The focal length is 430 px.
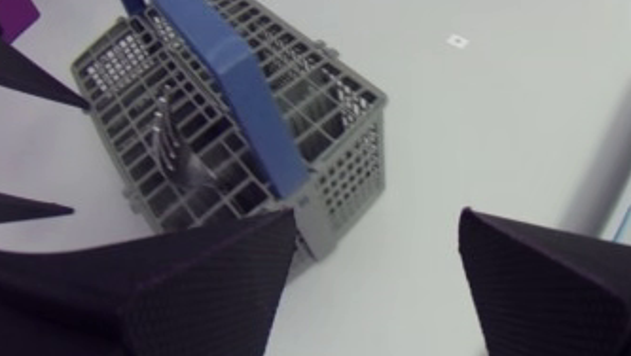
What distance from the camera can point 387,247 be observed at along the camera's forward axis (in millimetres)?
320

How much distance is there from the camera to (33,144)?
439 mm

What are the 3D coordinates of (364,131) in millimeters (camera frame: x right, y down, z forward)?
(28, -27, 245)

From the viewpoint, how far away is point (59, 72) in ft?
1.621

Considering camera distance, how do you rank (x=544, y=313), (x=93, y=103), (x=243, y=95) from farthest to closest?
(x=93, y=103)
(x=243, y=95)
(x=544, y=313)

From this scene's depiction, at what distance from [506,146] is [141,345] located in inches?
13.55

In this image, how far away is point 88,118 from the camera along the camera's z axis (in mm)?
441

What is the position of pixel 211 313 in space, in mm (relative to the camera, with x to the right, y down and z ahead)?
(-20, 26, 77)

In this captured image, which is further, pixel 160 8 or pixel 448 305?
pixel 448 305

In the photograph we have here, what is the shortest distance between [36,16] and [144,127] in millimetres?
541

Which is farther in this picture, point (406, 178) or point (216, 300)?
point (406, 178)

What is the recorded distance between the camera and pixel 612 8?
1.287 ft

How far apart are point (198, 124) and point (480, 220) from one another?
19.4 cm

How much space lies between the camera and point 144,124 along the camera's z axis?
26.2cm

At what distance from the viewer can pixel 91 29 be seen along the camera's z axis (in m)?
0.527

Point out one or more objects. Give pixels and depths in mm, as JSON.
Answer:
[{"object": "basket", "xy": [334, 148], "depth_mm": 229}]

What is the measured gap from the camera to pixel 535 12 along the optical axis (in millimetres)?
408
